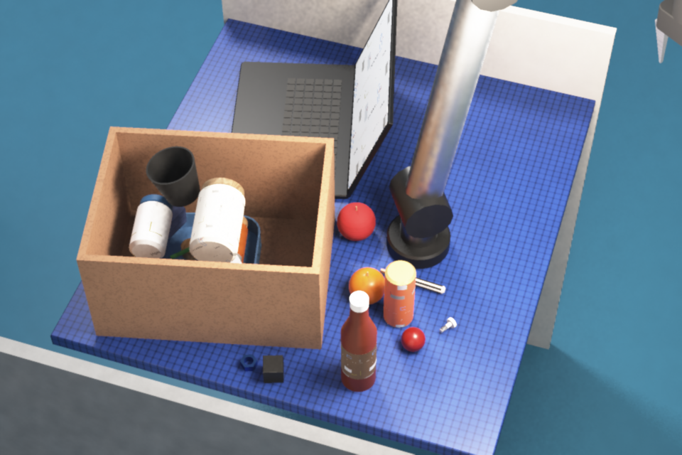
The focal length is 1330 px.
<question>Determine the distance from the cube near (x=273, y=369) to the bottle near (x=359, y=345). [meters] Leave out the unit.</question>
<answer>0.18</answer>
<question>What's the distance to the jar near (x=217, y=221) from the camera position, in meters? Leave out the unit.</question>
<answer>2.23</answer>
<question>Depth of the cube near (x=273, y=369) from the viewer, in meters? Leave out the unit.</question>
<answer>2.26</answer>
